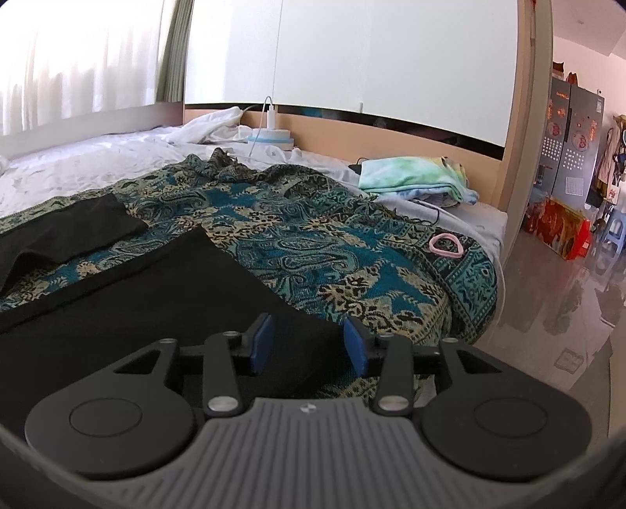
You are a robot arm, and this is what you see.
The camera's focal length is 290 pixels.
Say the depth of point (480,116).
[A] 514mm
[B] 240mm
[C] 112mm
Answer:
[A]
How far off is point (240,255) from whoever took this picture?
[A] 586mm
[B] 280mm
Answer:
[B]
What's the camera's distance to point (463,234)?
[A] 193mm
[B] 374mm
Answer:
[B]
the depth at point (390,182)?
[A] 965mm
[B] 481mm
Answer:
[B]
